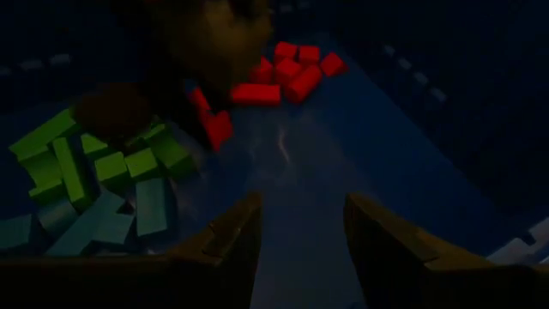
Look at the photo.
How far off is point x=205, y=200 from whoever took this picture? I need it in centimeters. About 31.5 cm
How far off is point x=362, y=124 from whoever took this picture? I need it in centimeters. About 38.5 cm
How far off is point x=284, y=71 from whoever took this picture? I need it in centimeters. About 40.0 cm
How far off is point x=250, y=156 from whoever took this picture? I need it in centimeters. About 35.2 cm
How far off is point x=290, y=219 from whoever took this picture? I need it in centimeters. About 30.6 cm
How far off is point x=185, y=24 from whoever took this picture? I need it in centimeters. About 19.0 cm
